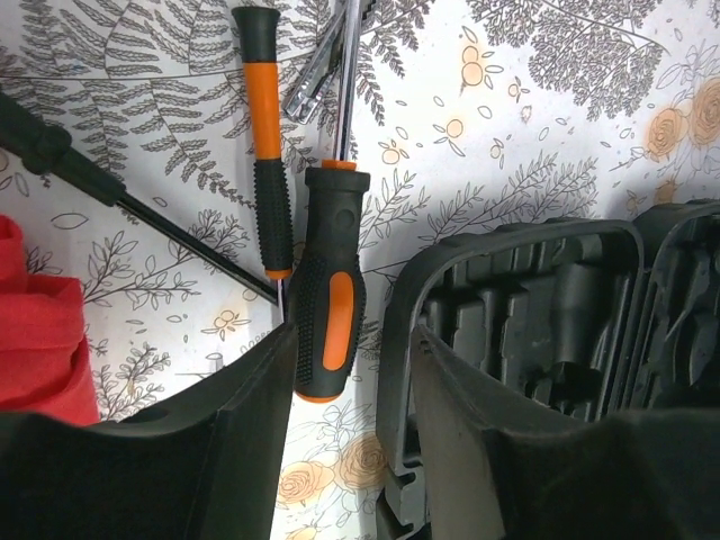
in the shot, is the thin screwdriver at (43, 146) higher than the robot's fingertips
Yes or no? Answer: Yes.
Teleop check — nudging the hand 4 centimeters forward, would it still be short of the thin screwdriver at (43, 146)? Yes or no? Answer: No
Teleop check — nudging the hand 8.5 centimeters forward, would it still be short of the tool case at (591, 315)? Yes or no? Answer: No
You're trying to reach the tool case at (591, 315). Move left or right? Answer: Going by the photo, right.
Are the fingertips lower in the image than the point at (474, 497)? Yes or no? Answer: No.
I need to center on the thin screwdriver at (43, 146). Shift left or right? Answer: Left.
